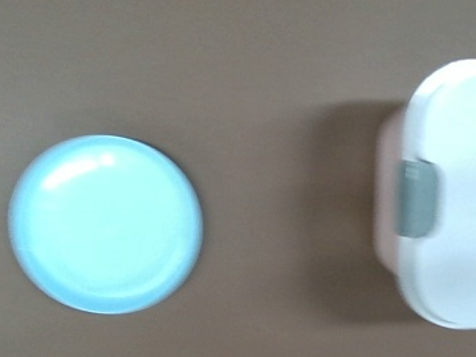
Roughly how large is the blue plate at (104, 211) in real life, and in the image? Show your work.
Actual span ≈ 19.4 cm
Edges: (9, 224), (202, 224)
Span in pixels = 202 - 9 = 193 px
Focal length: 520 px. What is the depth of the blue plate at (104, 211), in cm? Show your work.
Depth = focal length · actual span / span in pixels = 520 · 19.4 / 193 = 52.3 cm
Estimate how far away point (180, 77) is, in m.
0.54
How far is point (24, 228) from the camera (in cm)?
52.2
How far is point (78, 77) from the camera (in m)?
0.52
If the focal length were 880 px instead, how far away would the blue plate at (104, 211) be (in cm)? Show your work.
Depth = focal length · actual span / span in pixels = 880 · 19.4 / 193 = 88.5 cm
